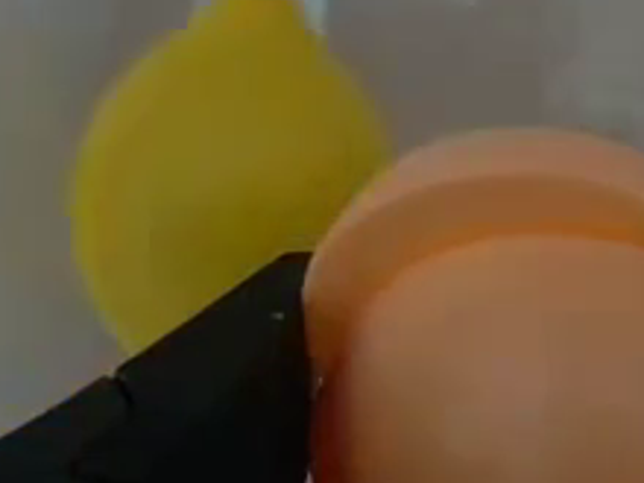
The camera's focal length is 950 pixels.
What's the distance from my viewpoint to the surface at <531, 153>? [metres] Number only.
0.085

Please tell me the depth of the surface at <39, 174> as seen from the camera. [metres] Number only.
0.161

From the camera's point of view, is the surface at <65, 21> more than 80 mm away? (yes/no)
Yes

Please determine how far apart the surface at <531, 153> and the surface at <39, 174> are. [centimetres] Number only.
10.0

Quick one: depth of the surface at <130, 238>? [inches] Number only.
4.7

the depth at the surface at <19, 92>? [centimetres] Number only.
15.9

